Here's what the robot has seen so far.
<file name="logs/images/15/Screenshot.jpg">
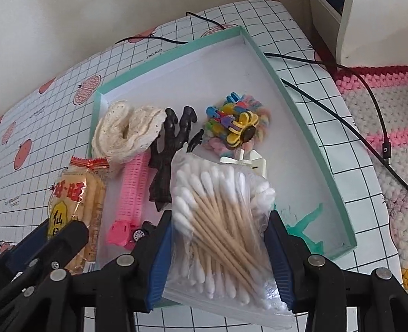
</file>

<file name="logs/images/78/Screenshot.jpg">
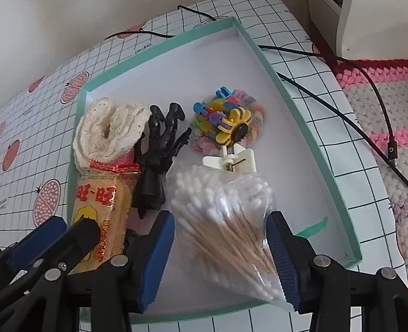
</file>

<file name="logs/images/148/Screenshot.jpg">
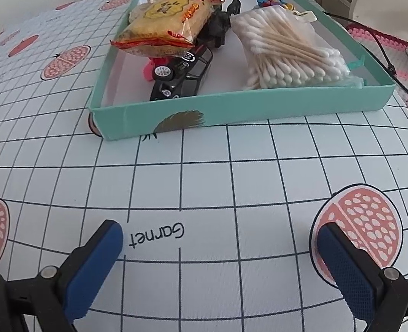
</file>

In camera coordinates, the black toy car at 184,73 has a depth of 140mm.
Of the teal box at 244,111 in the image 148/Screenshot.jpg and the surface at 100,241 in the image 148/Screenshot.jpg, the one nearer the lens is the surface at 100,241 in the image 148/Screenshot.jpg.
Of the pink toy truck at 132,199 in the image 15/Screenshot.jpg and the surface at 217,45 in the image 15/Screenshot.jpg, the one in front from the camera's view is the pink toy truck at 132,199 in the image 15/Screenshot.jpg.
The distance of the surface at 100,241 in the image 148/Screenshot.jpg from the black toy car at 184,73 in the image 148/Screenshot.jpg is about 108mm.
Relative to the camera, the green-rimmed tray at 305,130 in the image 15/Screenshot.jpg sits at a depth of 187mm.
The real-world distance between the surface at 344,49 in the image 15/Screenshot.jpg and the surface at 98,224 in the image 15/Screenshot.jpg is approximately 292mm.
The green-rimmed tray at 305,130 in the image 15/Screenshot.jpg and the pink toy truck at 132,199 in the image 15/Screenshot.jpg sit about 169mm from each other.
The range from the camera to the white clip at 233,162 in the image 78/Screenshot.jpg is 149mm.
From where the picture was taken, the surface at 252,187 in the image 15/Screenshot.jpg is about 112mm away.
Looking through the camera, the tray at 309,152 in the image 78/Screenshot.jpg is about 169mm away.
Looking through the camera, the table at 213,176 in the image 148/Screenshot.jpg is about 133mm away.
